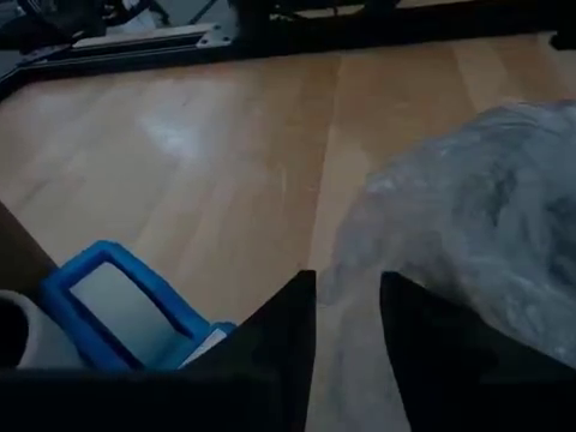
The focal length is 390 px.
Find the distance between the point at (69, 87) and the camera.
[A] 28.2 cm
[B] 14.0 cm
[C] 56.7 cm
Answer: C
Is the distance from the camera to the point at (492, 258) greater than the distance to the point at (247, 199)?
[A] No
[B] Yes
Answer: A
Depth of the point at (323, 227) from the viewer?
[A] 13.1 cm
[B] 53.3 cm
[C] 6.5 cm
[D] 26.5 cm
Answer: D
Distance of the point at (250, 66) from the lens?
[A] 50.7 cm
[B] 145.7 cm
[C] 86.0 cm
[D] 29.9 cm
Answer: A
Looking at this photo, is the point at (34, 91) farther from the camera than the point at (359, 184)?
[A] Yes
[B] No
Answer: A
